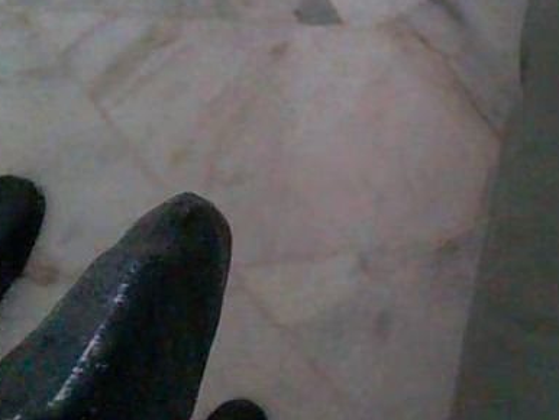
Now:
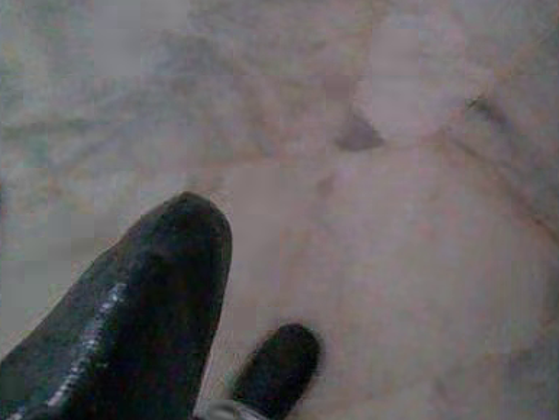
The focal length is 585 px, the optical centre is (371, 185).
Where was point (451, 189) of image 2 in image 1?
[400, 73]
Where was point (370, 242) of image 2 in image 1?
[313, 111]
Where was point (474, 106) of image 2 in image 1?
out of view
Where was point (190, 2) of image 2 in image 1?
out of view
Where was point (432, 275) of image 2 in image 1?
[370, 152]
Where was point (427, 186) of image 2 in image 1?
[378, 67]
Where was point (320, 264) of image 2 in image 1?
[263, 124]
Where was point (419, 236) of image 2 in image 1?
[362, 113]
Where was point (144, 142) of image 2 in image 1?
out of view
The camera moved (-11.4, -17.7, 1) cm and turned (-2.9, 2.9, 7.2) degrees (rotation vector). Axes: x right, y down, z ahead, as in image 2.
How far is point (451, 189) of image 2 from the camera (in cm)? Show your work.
Match in image 1: (400, 73)
Lens distortion: small
Corrected for the turn = (400, 73) rotated by (2.9, -2.9, -7.2) degrees = (354, 41)
Disparity in y = 41 - 189 = -148 px
Pixels from centre = 41 - 185 = -144 px
Depth = (focal length * move down - pixels from centre * move ahead) / disparity = (585 * (-17.7) - (-144) * 1) / (-148) = (-10354.5 - (-144)) / (-148) = -10210.5 / (-148) = 69.0 cm
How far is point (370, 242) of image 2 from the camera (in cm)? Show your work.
Match in image 1: (313, 111)
Lens distortion: small
Corrected for the turn = (313, 111) rotated by (2.9, -2.9, -7.2) degrees = (272, 90)
Disparity in y = 90 - 242 = -152 px
Pixels from centre = 90 - 185 = -95 px
Depth = (focal length * move down - pixels from centre * move ahead) / disparity = (585 * (-17.7) - (-95) * 1) / (-152) = (-10354.5 - (-95)) / (-152) = -10259.5 / (-152) = 67.5 cm
